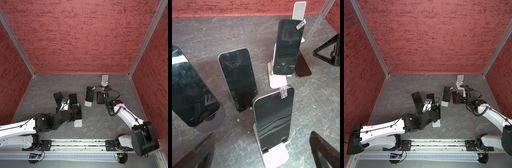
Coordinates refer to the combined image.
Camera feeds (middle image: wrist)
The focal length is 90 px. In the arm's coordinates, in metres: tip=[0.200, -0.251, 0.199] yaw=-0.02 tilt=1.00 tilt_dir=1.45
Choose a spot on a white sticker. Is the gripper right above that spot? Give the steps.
White sticker: at (301, 24)
Going straight down, the gripper lands at: (252, 139)
Gap right in the picture: about 0.108 m
Gap up in the picture: about 0.249 m
Picture right, in the arm's axes = (cos(yaw), sin(yaw)) = (cos(-0.02), sin(-0.02)) = (1.000, -0.020)
Picture up, in the arm's axes = (-sin(yaw), cos(yaw)) = (0.020, 1.000)
Move = gap right * picture right + gap up * picture up = 0.108 * (1.000, -0.020) + 0.249 * (0.020, 1.000) = (0.113, 0.247) m
Target = tip + move = (0.200, -0.251) + (0.113, 0.247) = (0.313, -0.004) m
Length of the move = sqrt(0.113^2 + 0.247^2) = 0.272 m
Lined up (within 0.02 m)? 0.272 >= 0.02, so no
